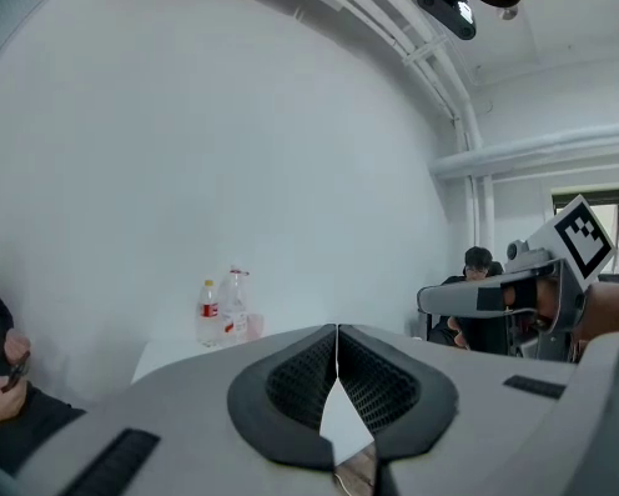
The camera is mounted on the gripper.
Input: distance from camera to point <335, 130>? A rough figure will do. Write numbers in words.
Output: ninety-seven centimetres
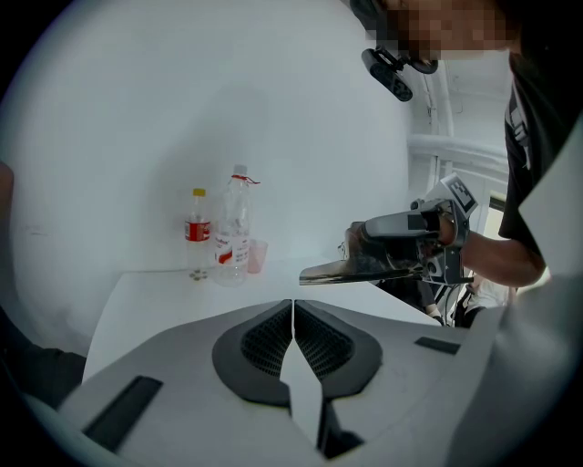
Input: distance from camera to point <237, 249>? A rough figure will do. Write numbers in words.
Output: twenty-nine centimetres
